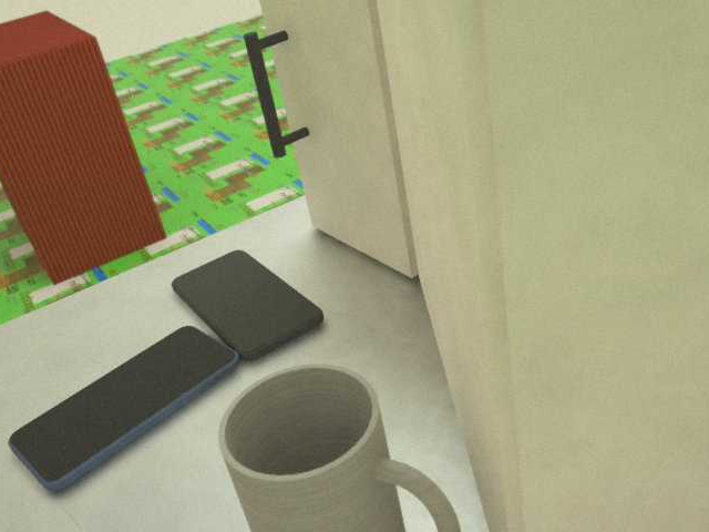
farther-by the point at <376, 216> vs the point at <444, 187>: 310 mm.
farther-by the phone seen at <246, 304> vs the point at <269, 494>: 290 mm.
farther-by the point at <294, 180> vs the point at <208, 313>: 2081 mm.
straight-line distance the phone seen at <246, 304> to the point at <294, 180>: 2111 mm.
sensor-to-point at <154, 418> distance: 509 mm.
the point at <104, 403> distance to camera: 529 mm.
